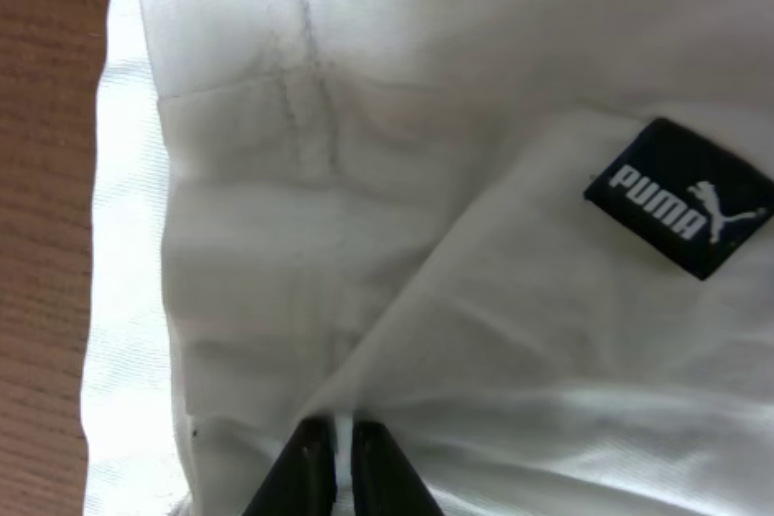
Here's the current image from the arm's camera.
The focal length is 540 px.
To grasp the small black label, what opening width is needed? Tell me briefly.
2.3 centimeters

